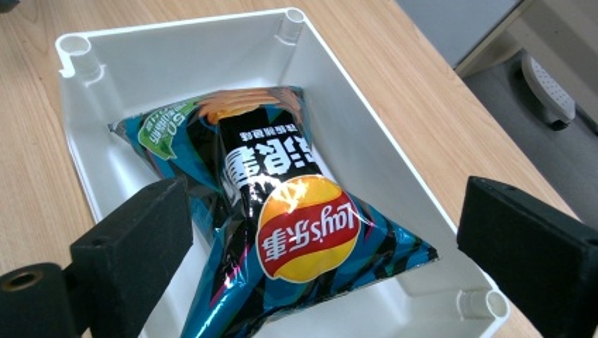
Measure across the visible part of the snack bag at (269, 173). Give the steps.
True span ~ 14.3 cm
Endpoints: (242, 90), (312, 304)
Span in pixels = sqrt((312 - 242)**2 + (304 - 90)**2) = 225 px
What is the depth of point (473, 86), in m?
1.480
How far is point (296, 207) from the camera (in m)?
0.155
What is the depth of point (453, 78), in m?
0.440
